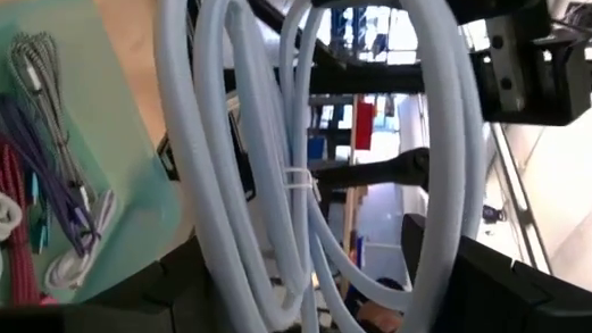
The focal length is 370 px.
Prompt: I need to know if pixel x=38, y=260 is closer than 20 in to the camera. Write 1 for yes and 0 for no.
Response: 1

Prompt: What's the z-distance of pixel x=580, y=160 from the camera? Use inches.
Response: 122 in

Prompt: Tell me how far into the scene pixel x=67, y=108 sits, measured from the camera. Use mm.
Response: 309 mm

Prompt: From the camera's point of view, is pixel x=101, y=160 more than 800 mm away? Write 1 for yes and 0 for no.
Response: 0

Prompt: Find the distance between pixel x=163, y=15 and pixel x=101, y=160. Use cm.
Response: 35 cm

